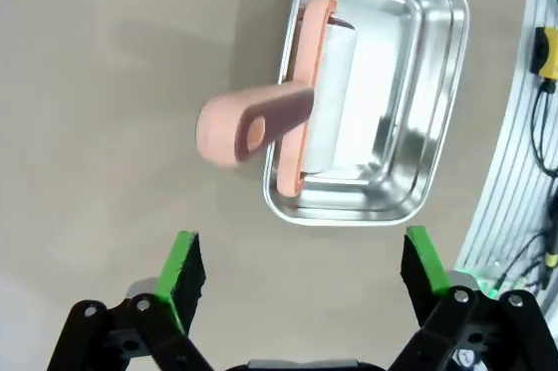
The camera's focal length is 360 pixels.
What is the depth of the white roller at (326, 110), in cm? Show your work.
Actual size ~ 9.9 cm
Edge pixels: (315, 172), (342, 26)
Size in the image = sqrt((342 - 315)**2 + (172 - 26)**2) = 148 px
Depth = focal length * actual size / size in the image = 360 * 9.9 / 148 = 24.1 cm
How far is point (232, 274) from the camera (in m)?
0.311
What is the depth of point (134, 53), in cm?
24.1
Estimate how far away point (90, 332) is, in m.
0.078
